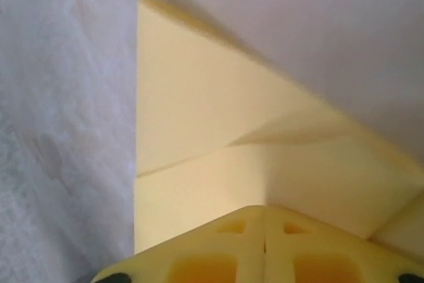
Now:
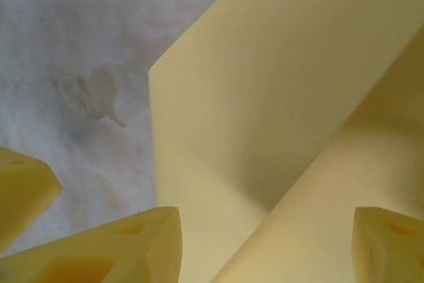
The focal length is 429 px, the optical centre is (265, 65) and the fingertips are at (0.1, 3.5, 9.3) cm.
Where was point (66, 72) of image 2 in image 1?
[24, 128]
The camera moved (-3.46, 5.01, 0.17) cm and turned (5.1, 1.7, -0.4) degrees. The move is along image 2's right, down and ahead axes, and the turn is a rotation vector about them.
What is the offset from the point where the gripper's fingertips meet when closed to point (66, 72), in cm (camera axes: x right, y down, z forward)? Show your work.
In image 1: (24, 128)
Lens distortion: small
Corrected for the turn = (24, 128) rotated by (-5.1, -1.7, 0.4) degrees = (2, 167)
Parallax in y = 167 - 72 = 95 px
Pixels from centre = 167 - 65 = 102 px
Depth = (focal length × move down - pixels from centre × move ahead) / parallax = (429 × 5.01 - 102 × 0.17) / 95 = (2149.29 - 17.34) / 95 = 2131.95 / 95 = 22.4 cm
Right of the camera = (x - centre x) × depth / focal length = (66 - 265) × 22.4 / 429 = -10.4 cm
Down from the camera = (y - centre y) × depth / focal length = (72 - 65) × 22.4 / 429 = 0.4 cm
From the fingertips = (right, down, depth) - fingertips = (-10.4, 0.4, 22.4) - (0.1, 3.5, 9.3) = (-10.5, -3.1, 13.1) cm
Between the fingers? no
